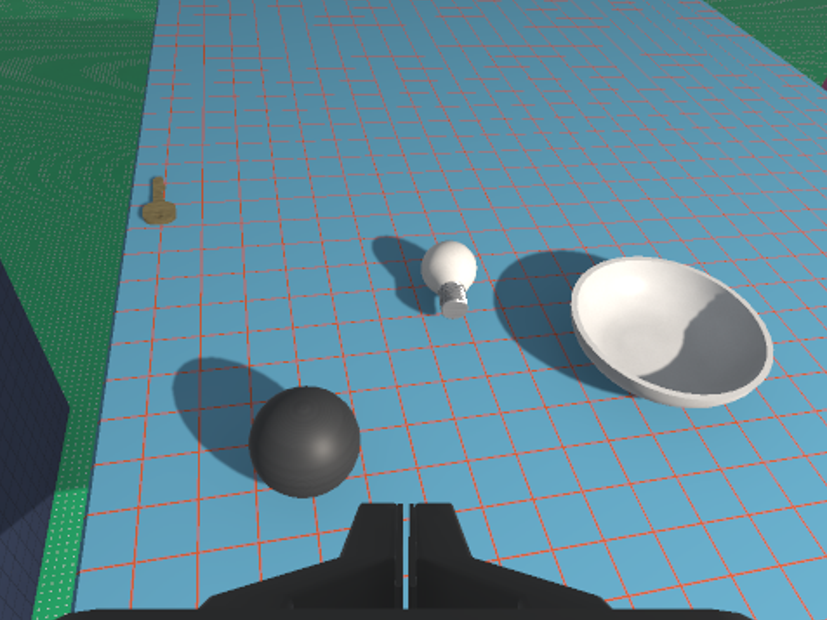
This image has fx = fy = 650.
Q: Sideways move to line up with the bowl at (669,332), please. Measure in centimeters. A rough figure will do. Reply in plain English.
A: The lateral offset of the bowl at (669,332) from the gripper fingertips is 14 centimetres right.
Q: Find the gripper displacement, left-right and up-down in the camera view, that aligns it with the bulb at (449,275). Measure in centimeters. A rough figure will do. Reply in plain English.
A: The planar move that aligns the end effector with the bulb at (449,275) is 2 centimetres right and 3 centimetres up.
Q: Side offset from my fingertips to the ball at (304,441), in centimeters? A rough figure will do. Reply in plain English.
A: In the left-right direction, the ball at (304,441) is displaced from the claw by 4 centimetres left.
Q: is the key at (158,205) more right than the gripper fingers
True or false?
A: False
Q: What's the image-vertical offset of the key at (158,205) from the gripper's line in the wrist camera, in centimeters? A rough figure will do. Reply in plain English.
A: In the wrist camera image, the vertical offset of the key at (158,205) from the gripper's pointing line is 7 centimetres up.
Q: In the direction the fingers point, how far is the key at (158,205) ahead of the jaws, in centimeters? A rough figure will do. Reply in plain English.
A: Moving straight along its axis, the tool tip reaches the level of the key at (158,205) after 27 centimetres.
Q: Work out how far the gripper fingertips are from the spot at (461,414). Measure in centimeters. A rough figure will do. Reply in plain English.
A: The distance separating the spot at (461,414) from the fingertips is 17 centimetres.
